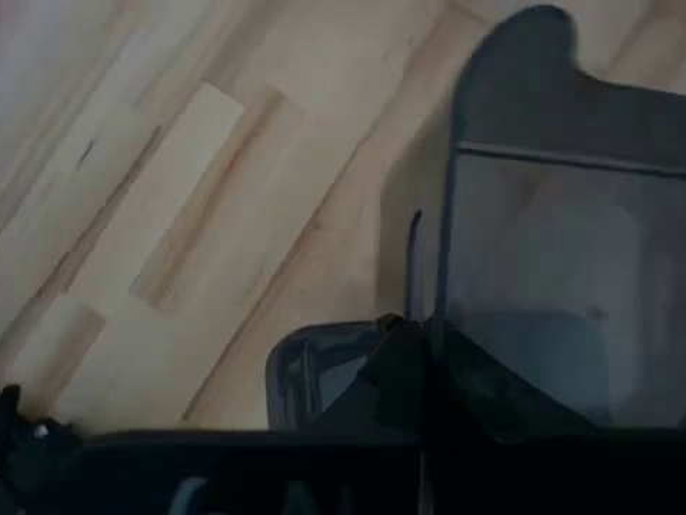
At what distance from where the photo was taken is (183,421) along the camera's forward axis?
0.379 meters

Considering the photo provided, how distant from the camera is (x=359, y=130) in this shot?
36.3 centimetres

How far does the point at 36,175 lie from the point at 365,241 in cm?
26.5

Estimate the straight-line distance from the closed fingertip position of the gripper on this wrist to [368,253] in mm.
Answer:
256

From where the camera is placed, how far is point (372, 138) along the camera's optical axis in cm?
36.2

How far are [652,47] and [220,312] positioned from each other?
1.331ft

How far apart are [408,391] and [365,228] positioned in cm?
29.8

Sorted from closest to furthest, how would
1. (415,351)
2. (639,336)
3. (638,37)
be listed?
(415,351) < (639,336) < (638,37)

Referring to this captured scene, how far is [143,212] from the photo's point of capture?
379mm

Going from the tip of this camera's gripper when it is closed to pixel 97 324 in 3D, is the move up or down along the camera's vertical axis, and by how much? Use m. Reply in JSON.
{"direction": "down", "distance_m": 0.033}

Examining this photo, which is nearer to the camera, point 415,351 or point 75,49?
point 415,351

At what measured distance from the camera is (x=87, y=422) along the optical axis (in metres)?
0.386

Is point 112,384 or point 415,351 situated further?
point 112,384

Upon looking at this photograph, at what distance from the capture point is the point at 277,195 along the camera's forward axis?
36.9 centimetres

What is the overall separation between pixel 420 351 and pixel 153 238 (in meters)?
0.337

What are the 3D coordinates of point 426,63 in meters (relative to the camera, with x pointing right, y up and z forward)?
(0.066, 0.152, 0.359)

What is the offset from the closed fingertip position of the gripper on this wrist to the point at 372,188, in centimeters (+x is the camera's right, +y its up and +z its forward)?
(0.4, 7.4, 25.4)

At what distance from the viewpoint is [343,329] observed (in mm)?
351

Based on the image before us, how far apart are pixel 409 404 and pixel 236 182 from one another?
1.083ft

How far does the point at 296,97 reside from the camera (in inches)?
14.46

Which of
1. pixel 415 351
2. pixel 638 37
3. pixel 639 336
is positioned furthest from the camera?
pixel 638 37

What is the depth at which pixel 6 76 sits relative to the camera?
387 millimetres

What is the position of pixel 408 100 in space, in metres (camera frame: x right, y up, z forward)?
(0.051, 0.122, 0.360)

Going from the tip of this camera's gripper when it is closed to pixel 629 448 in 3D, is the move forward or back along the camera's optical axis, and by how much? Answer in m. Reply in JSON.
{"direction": "back", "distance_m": 0.075}

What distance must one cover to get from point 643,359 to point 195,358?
33.0 cm

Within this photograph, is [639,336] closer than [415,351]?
No

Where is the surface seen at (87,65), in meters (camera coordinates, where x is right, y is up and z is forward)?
(-0.199, 0.151, 0.381)
